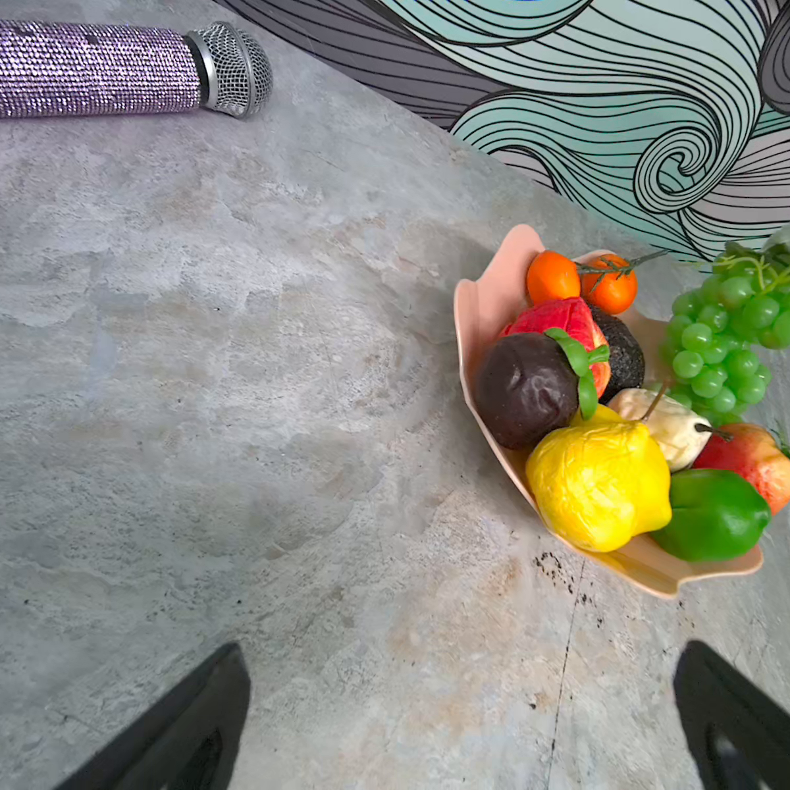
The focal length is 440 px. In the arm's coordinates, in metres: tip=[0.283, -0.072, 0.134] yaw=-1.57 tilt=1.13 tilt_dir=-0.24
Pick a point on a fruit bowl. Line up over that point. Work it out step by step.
Fruit bowl: pixel (490, 300)
Going straight down, the gripper lands at: (317, 699)
Offset right in the picture ≈ 0.066 m
Offset up in the picture ≈ 0.212 m
Picture right, in the arm's axes = (cos(yaw), sin(yaw)) = (cos(-1.57), sin(-1.57)) = (0.001, -1.000)
Picture up, in the arm's axes = (-sin(yaw), cos(yaw)) = (1.000, 0.001)
Move = offset right × picture right + offset up × picture up = 0.066 × (0.001, -1.000) + 0.212 × (1.000, 0.001) = (0.212, -0.066) m
New position = tip + move = (0.283, -0.072) + (0.212, -0.066) = (0.495, -0.138) m
Length of the move = √(0.212² + (-0.066)²) = 0.222 m
Lined up to begin with (within 0.02 m)? 0.222 ≥ 0.02, so no
